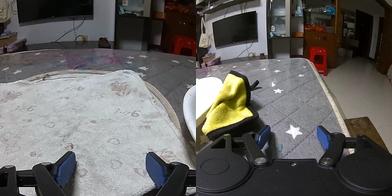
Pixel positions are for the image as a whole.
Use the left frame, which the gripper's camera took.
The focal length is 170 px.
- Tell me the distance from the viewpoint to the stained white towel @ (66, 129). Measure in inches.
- about 8.0 inches
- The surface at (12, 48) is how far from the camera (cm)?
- about 196.9 centimeters
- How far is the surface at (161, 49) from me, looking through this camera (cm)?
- about 196.9 centimeters
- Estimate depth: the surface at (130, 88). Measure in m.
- about 0.285 meters
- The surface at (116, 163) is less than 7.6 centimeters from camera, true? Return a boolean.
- false
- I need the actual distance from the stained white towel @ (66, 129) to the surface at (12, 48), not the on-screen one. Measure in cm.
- about 218.5 centimeters
